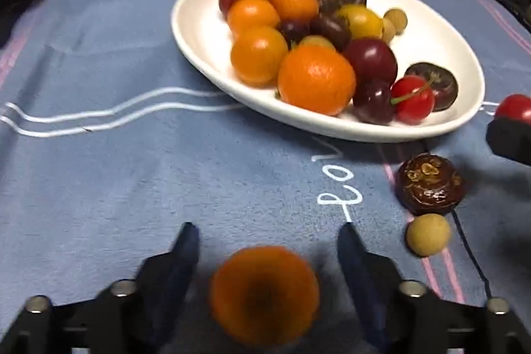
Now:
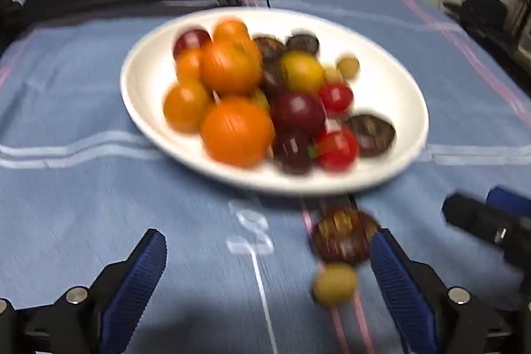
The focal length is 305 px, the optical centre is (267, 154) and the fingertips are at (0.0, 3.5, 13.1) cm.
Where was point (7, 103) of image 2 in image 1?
[29, 71]
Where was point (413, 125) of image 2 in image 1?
[468, 76]
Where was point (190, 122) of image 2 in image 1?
[266, 68]
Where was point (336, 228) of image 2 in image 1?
[425, 175]
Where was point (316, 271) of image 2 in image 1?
[406, 221]
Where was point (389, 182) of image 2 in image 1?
[452, 133]
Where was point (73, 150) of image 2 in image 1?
[119, 110]
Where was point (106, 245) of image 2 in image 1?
[176, 211]
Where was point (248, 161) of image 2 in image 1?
[333, 108]
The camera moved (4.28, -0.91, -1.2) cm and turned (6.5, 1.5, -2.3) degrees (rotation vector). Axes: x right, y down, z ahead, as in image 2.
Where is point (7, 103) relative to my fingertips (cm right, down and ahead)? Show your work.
In image 1: (29, 71)
Lens distortion: too large to triangulate
Depth ≈ 20.2 cm
Right of the camera ≈ -23.9 cm
Down from the camera ≈ -4.7 cm
Offset = (right, down, depth) − fingertips = (-23.9, -4.7, 20.2) − (0.0, 3.5, 13.1) = (-23.9, -8.2, 7.1) cm
Is that point where the fingertips would close? no
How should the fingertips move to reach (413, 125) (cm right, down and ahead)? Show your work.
In image 1: (468, 76)
Lens distortion: too large to triangulate
Depth ≈ 22.3 cm
Right of the camera ≈ 11.6 cm
Down from the camera ≈ -2.3 cm
Offset = (right, down, depth) − fingertips = (11.6, -2.3, 22.3) − (0.0, 3.5, 13.1) = (11.6, -5.8, 9.2) cm
Is that point where the fingertips would close? no
